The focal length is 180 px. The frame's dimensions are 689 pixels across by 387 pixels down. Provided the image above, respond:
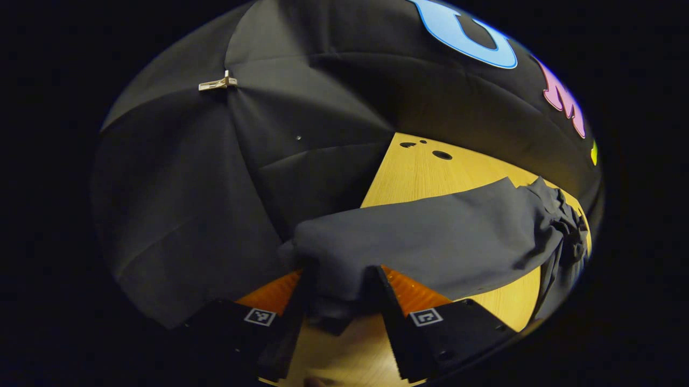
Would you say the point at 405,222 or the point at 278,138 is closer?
the point at 405,222

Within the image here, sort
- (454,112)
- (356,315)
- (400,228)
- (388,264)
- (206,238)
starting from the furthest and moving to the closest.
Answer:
(454,112) > (206,238) > (400,228) > (388,264) > (356,315)

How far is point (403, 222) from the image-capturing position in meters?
0.18

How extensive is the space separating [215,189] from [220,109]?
0.21 meters

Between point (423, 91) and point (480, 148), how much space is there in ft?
0.90

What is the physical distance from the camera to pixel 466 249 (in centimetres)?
14.6

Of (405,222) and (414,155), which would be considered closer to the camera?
(405,222)

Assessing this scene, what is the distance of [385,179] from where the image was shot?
275 mm

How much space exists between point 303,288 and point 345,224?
0.292 feet

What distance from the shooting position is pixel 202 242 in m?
0.26

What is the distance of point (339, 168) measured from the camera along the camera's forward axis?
492 mm

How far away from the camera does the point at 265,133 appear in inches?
14.20

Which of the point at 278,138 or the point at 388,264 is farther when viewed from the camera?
the point at 278,138

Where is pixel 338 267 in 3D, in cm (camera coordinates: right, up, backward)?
(-0.4, -6.7, -13.4)

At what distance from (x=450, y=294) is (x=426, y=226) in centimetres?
9.2

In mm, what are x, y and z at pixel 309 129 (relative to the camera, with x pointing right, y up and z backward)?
(-91, 207, -417)

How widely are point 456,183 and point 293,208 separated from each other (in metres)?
0.40

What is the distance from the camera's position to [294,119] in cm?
38.5

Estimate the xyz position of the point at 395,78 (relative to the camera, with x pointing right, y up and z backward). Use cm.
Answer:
(13.4, 35.1, -32.9)

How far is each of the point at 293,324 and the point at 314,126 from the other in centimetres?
46.2

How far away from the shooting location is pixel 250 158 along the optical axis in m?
0.36

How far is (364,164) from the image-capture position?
1.684ft

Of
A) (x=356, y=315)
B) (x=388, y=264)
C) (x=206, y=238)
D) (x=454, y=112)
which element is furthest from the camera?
(x=454, y=112)
